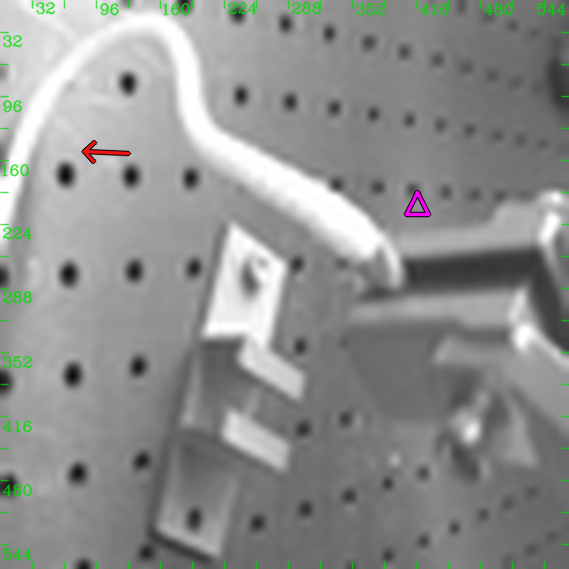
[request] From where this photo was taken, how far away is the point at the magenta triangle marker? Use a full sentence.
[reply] The depth of the point at the magenta triangle marker is 366 mm.
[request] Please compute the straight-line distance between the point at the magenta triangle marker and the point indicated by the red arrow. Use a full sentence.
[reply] The distance from the point at the magenta triangle marker to the point indicated by the red arrow is 172 mm.
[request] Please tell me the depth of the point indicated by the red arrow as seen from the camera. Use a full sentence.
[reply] The photo places the point indicated by the red arrow at a depth of 253 mm.
